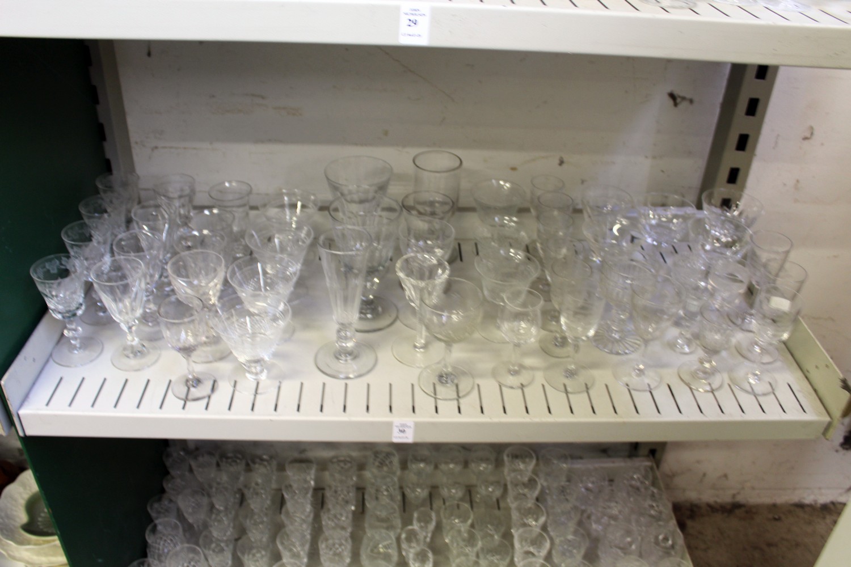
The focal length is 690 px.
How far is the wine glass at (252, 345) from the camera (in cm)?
117.1
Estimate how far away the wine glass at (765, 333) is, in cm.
123.4
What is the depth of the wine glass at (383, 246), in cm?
129.8
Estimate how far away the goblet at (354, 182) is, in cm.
140.6
